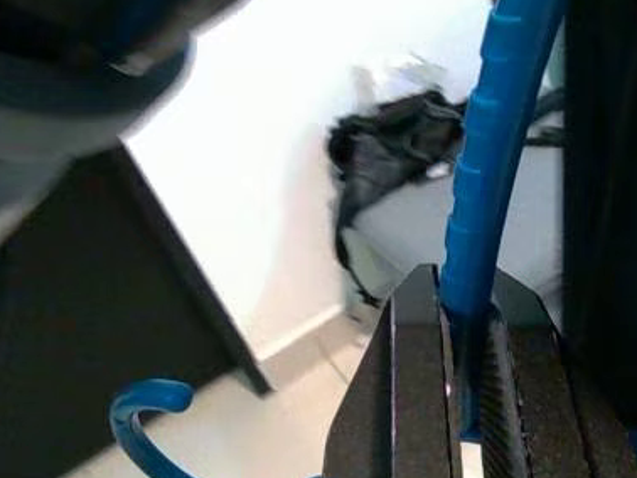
- How far away does point (497, 59) sit from the point where this was shot? In mm, please.
- It's about 69 mm away.
- What's the camera depth reading for point (417, 477)? In mm, please.
- Estimated at 67 mm.
- Looking at this photo, what's the depth of point (511, 339)? In mm, please.
- Point (511, 339) sits about 78 mm away.
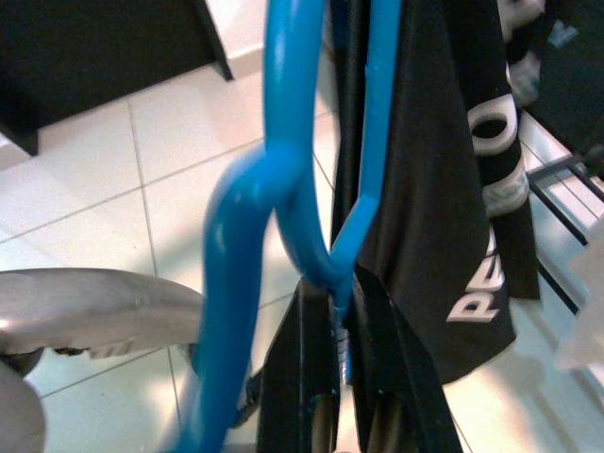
- How far away does point (142, 293) sit from the point where this was shot? In mm, please.
- It's about 447 mm away.
- What's the camera depth reading for point (226, 263)? In mm, please.
- Estimated at 69 mm.
- Looking at this photo, what's the depth of point (384, 24)? In mm, please.
- Point (384, 24) sits about 109 mm away.
